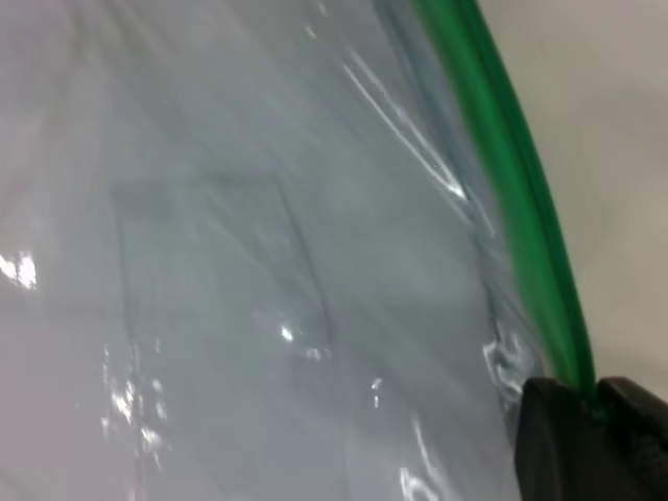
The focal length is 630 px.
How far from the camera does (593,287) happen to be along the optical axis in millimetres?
175

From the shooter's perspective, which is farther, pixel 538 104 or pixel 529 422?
pixel 538 104

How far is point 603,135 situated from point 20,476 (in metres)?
0.18

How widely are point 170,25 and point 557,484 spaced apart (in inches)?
6.11

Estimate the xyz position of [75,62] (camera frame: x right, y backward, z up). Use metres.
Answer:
(-0.071, -0.180, 0.055)

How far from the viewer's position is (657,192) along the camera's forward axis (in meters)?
0.18

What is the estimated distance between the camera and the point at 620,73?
18.2 cm

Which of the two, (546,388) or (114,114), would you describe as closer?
(546,388)

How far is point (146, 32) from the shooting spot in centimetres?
18.2

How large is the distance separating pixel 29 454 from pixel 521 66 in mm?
169

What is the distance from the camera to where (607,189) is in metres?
0.18

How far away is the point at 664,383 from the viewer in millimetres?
173

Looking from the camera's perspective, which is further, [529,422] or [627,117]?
[627,117]

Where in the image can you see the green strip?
(513, 177)

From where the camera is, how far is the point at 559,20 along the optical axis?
0.603ft

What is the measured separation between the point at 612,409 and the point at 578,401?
10 mm

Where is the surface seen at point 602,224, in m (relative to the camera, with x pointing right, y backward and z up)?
(0.075, -0.176, 0.009)

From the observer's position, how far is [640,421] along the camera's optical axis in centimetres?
11.1
